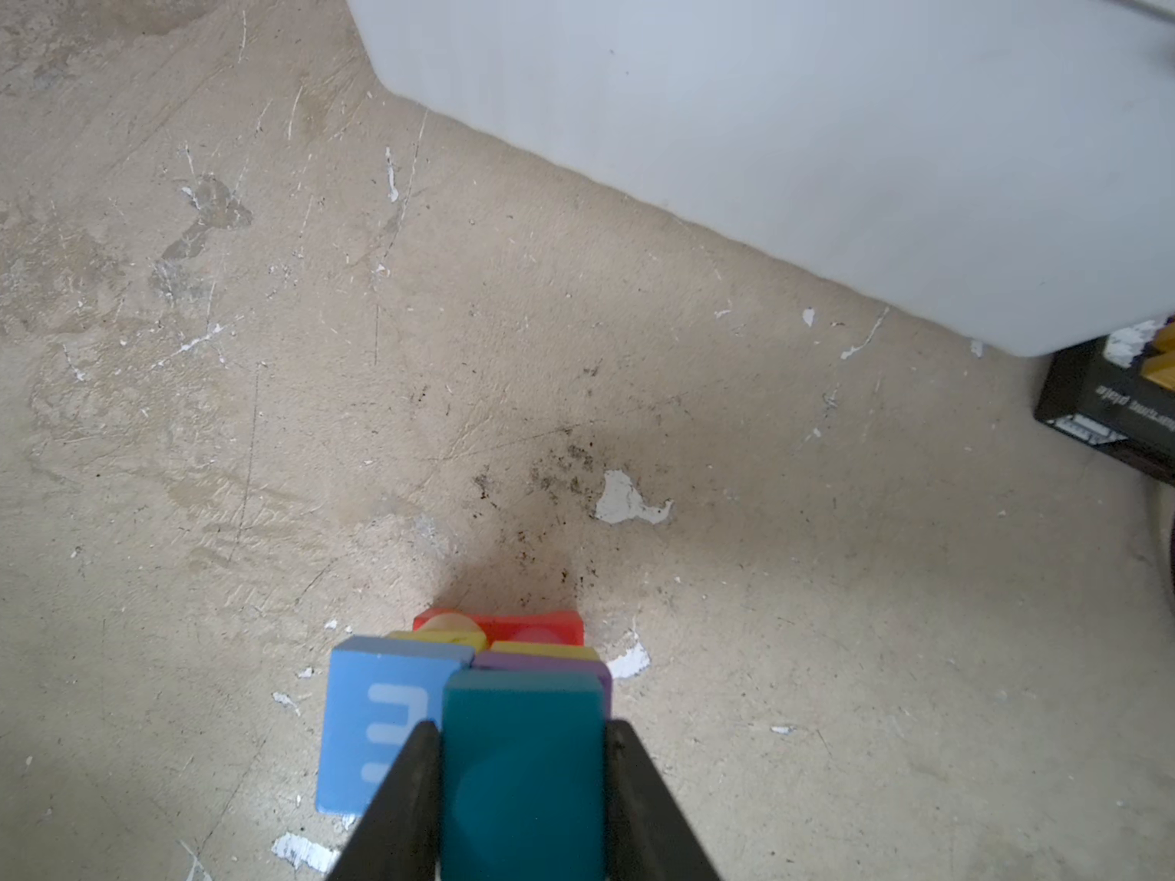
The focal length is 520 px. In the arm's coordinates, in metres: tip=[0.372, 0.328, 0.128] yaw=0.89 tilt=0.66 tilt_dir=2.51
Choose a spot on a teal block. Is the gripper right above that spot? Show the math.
Teal block: pixel (523, 720)
Spot straight below the gripper: (513, 751)
Gap right in the picture ≈ 0.002 m
Gap up in the picture ≈ 0.008 m
Picture right, in the arm's axes = (cos(yaw), sin(yaw)) = (cos(0.89), sin(0.89)) = (0.629, 0.777)
Picture up, in the arm's axes = (-sin(yaw), cos(yaw)) = (-0.777, 0.629)
Move = gap right · picture right + gap up · picture up = 0.002 · (0.629, 0.777) + 0.008 · (-0.777, 0.629) = (-0.005, 0.007) m
Target = tip + move = (0.372, 0.328) + (-0.005, 0.007) = (0.367, 0.335) m
Distance to move = √((-0.005)² + 0.007²) = 0.009 m
Lined up (within 0.02 m)? 0.009 < 0.02, so yes
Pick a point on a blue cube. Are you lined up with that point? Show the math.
Blue cube: pixel (384, 679)
Spot straight below the gripper: (513, 751)
Gap right in the picture ≈ -0.027 m
Gap up in the picture ≈ 0.011 m
Picture right, in the arm's axes = (cos(yaw), sin(yaw)) = (cos(0.89), sin(0.89)) = (0.629, 0.777)
Picture up, in the arm's axes = (-sin(yaw), cos(yaw)) = (-0.777, 0.629)
Move = gap right · picture right + gap up · picture up = -0.027 · (0.629, 0.777) + 0.011 · (-0.777, 0.629) = (-0.026, -0.014) m
Target = tip + move = (0.372, 0.328) + (-0.026, -0.014) = (0.346, 0.314) m
Distance to move = √((-0.026)² + (-0.014)²) = 0.030 m
Lined up (within 0.02 m)? 0.030 ≥ 0.02, so no
